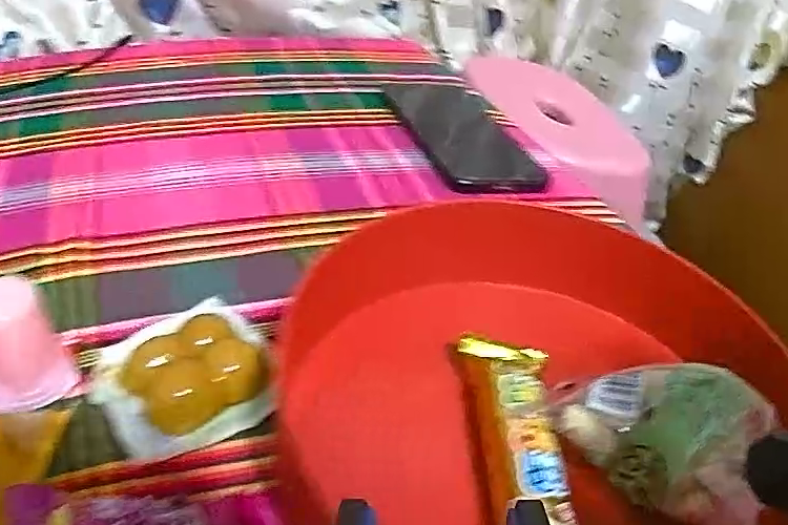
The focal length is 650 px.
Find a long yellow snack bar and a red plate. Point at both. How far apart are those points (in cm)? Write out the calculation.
Long yellow snack bar: at (505, 393), depth ≈ 23.8 cm
Red plate: at (372, 412), depth ≈ 24.6 cm
Offset in the image plane ≈ 5.1 cm
Depth offset = 24.6 − 23.8 = 0.8 cm
Total distance = √(offset in the image plane² + depth offset²) = √(5.1² + 0.8²) = 5.2 cm
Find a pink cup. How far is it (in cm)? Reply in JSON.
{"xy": [27, 364], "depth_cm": 21.4}
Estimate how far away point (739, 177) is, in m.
0.97
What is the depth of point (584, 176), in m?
0.62
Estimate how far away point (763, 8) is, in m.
0.74
